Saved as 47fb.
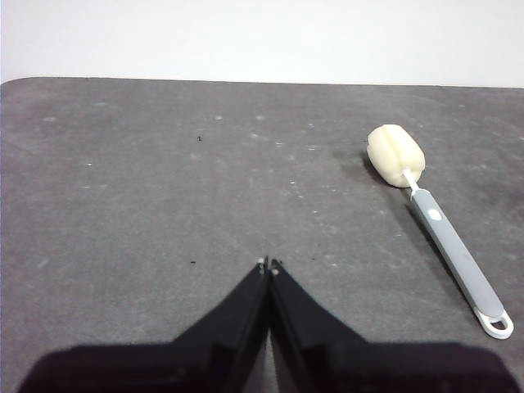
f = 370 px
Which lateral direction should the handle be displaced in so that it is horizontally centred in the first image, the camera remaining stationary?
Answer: Left
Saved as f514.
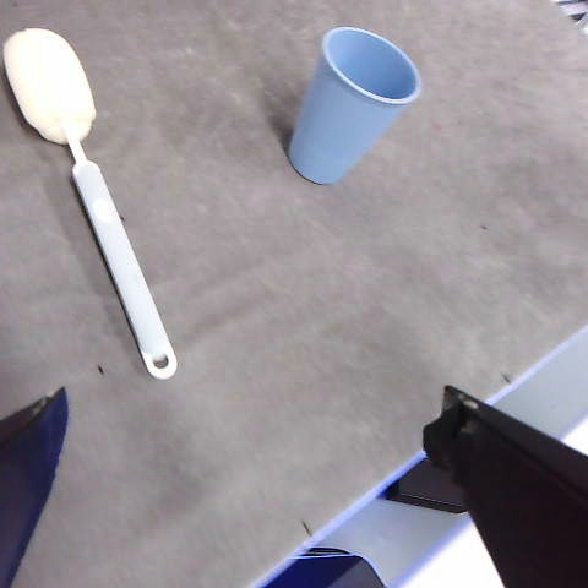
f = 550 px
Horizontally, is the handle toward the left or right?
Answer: Left
